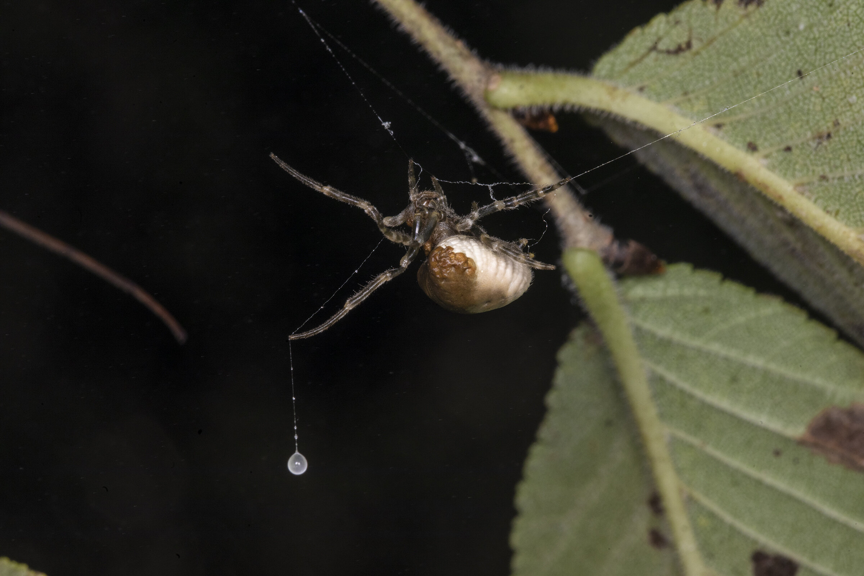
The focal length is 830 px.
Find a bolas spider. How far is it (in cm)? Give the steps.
Location: (447, 250)
Edge pixels: (270, 156), (553, 268)
Span in pixels = √((553 - 270)² + (268 - 156)²) = 304 px
Real span ≈ 2.2 cm
Distance = focal length × real span / span in pixels = 830 × 2.2 / 304 = 6.0 cm
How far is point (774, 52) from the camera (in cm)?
5.3
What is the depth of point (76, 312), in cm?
7.4
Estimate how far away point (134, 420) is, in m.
0.076
